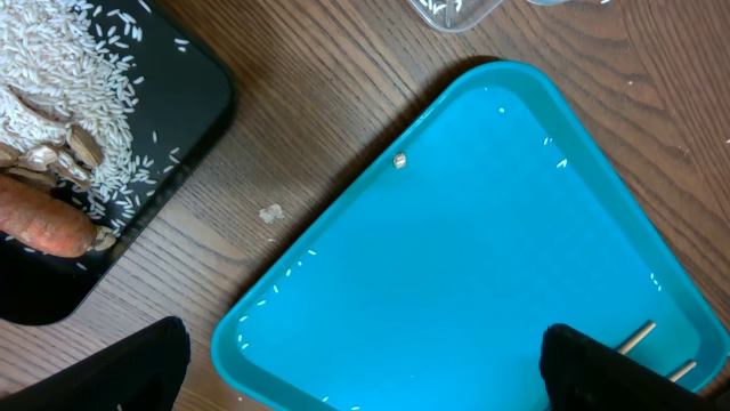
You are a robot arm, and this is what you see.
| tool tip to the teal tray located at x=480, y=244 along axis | 168 mm |
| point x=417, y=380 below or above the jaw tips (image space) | Below |
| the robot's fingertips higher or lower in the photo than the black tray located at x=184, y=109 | Lower |
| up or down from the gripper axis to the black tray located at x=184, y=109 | Up |
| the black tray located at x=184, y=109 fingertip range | 179 mm |
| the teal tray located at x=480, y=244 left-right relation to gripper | Right |
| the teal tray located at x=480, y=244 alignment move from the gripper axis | 87 mm to the right, then 76 mm down |
